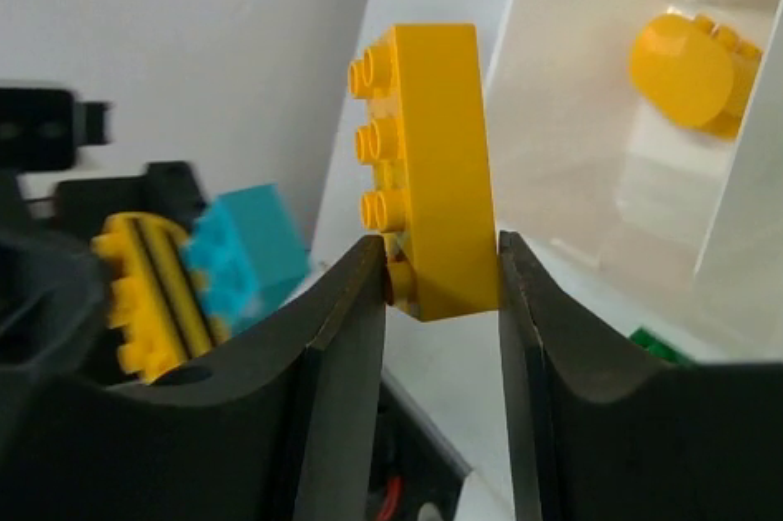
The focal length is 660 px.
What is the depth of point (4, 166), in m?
0.299
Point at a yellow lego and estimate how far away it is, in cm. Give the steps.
Location: (417, 76)
Edges: (409, 26), (437, 319)
Size in pixels = sqrt((437 - 409)**2 + (319 - 26)**2) = 294 px
True size ~ 6.0 cm
Distance = focal length * true size / size in pixels = 660 * 6.0 / 294 = 13.5 cm
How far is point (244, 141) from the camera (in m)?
0.696
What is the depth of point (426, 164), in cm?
13.4
